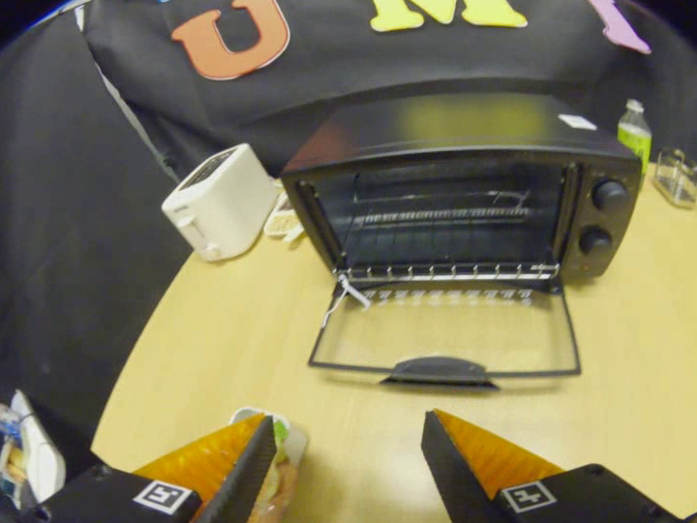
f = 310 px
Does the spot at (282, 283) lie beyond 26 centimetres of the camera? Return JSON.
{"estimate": true}
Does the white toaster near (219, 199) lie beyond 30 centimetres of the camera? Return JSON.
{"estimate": true}
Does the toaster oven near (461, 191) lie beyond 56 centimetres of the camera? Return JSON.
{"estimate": false}
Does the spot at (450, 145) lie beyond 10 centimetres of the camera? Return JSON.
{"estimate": true}
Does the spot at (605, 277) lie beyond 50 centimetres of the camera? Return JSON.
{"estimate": false}
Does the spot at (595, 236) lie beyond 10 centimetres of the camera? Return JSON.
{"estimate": true}
